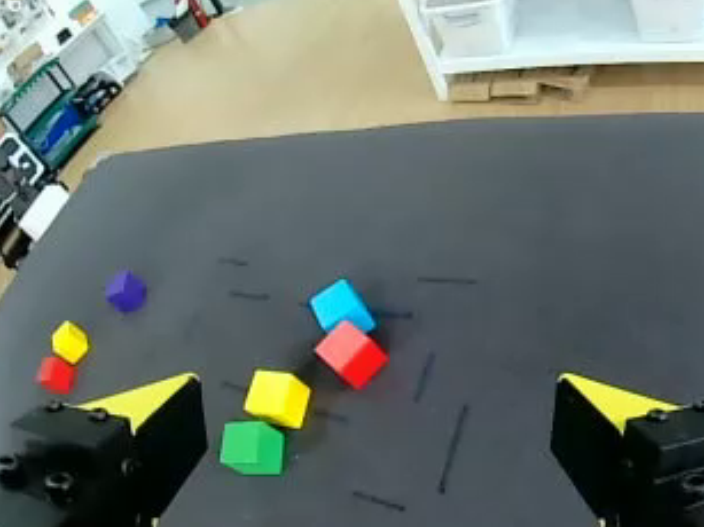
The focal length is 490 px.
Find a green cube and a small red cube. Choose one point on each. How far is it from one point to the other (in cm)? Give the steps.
Green cube: at (251, 445), depth ≈ 27.6 cm
Small red cube: at (347, 349), depth ≈ 30.1 cm
Offset across the image ≈ 8.7 cm
Depth offset = 30.1 - 27.6 = 2.5 cm
Total distance = sqrt(offset across the image^2 + depth offset^2) = sqrt(8.7^2 + 2.5^2) = 9.1 cm
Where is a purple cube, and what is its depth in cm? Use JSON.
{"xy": [129, 292], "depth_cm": 45.3}
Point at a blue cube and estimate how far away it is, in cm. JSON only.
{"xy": [338, 303], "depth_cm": 33.0}
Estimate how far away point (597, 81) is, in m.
1.543
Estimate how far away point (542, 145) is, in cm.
40.0
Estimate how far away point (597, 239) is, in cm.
31.7
